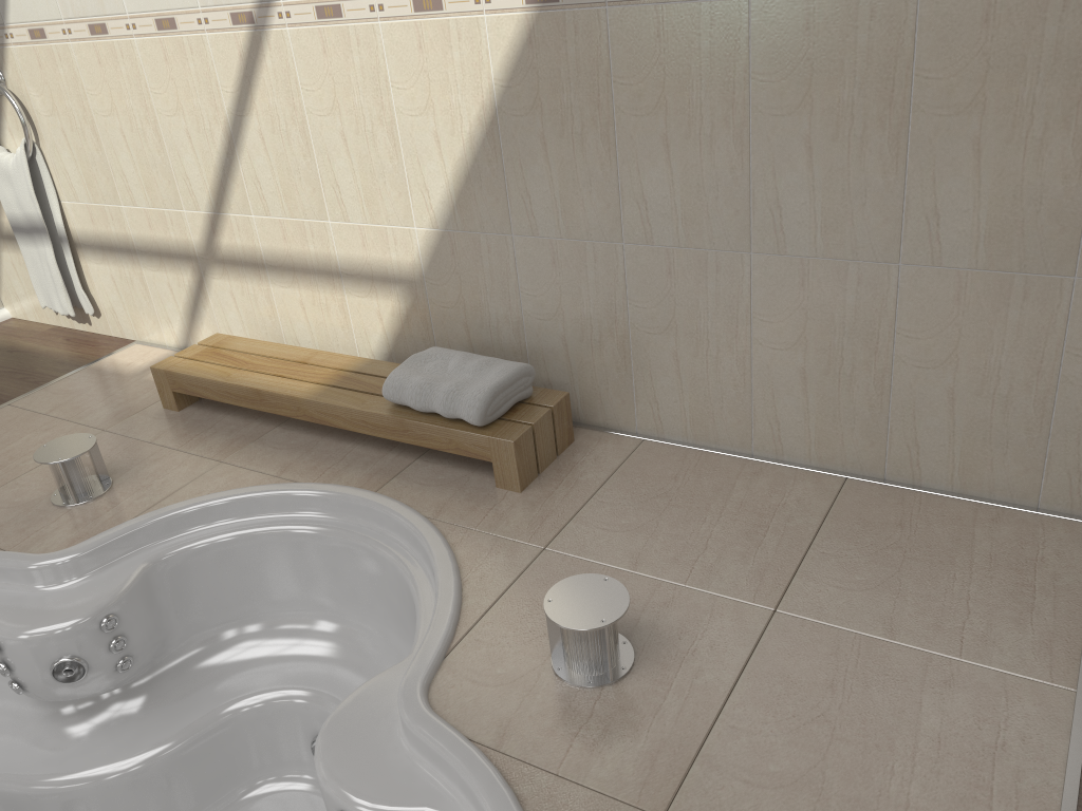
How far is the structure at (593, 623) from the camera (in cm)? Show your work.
Opposite edges: (587, 573), (587, 687)
Actual span ≈ 20.1 cm
Span in the image = 687 - 573 = 114 px
Focal length ≈ 940 px
Depth = focal length · actual span / span in the image = 940 · 20.1 / 114 = 165.7 cm
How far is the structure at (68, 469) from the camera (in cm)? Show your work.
Opposite edges: (61, 436), (85, 502)
Actual span ≈ 17.9 cm
Span in the image = √((85 - 61)² + (502 - 436)²) = 70 px
Depth = focal length · actual span / span in the image = 940 · 17.9 / 70 = 240.4 cm
